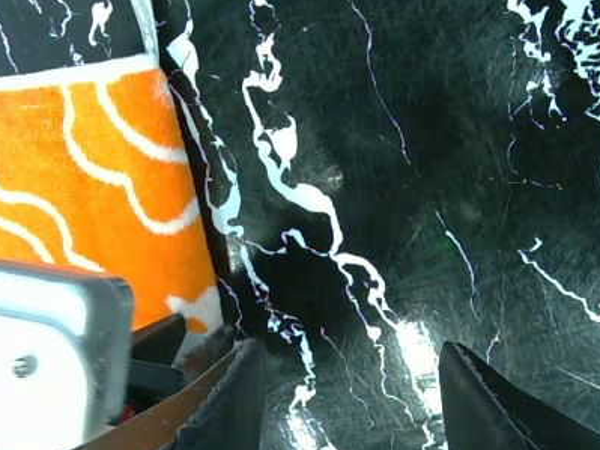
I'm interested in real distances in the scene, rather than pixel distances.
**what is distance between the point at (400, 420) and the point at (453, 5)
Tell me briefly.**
About 19.0 centimeters.

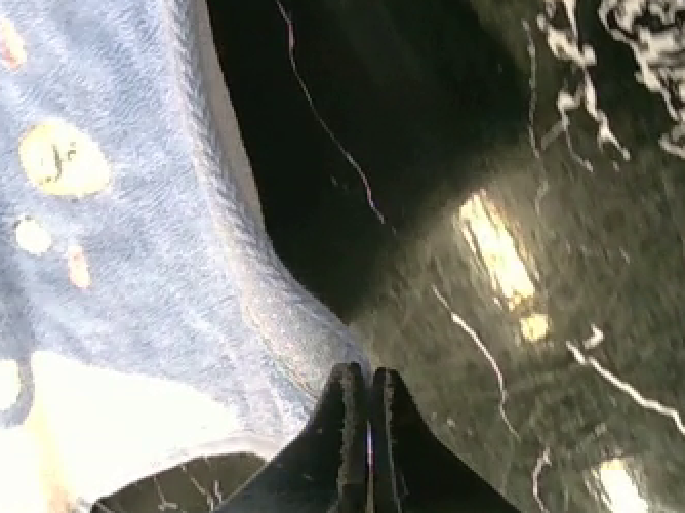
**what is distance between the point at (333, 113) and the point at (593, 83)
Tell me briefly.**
About 6.4 centimeters.

